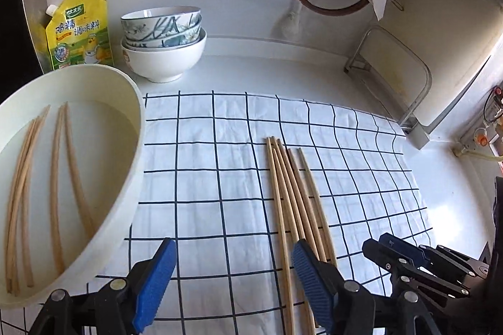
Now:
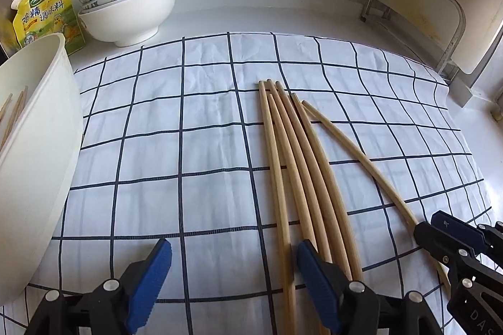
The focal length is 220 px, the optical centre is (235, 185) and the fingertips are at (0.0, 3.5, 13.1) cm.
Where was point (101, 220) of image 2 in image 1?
[166, 229]
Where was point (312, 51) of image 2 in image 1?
[303, 114]
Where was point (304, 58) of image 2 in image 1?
[298, 119]
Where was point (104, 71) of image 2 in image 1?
[147, 107]
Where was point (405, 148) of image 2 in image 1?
[360, 187]
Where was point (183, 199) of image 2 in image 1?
[224, 216]
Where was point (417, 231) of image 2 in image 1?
[365, 245]
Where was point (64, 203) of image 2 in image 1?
[135, 214]
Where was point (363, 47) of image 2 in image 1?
[340, 110]
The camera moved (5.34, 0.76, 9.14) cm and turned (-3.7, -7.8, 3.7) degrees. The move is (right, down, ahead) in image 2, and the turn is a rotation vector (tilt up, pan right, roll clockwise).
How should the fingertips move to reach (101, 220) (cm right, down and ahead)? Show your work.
In image 1: (166, 229)
Lens distortion: too large to triangulate
Estimated depth ≈ 12.7 cm
Right of the camera ≈ -9.0 cm
Down from the camera ≈ 2.3 cm
From the fingertips = (right, down, depth) - fingertips = (-9.0, 2.3, 12.7) - (0.0, 3.5, 13.1) = (-9.0, -1.2, -0.4) cm
Between the fingers? no
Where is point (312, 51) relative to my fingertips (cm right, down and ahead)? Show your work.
In image 1: (303, 114)
Lens distortion: too large to triangulate
Estimated depth ≈ 18.9 cm
Right of the camera ≈ 8.1 cm
Down from the camera ≈ -14.1 cm
From the fingertips = (right, down, depth) - fingertips = (8.1, -14.1, 18.9) - (0.0, 3.5, 13.1) = (8.1, -17.6, 5.8) cm
Between the fingers? no
